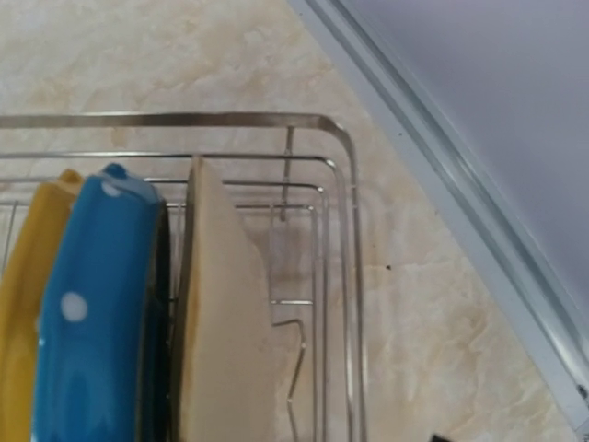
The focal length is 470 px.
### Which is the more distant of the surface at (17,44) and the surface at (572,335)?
the surface at (17,44)

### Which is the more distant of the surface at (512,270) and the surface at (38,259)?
the surface at (512,270)

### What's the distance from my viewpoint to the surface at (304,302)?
approx. 12.2in

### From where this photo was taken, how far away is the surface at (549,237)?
approx. 12.7in

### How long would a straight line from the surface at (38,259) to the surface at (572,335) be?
approx. 13.6in

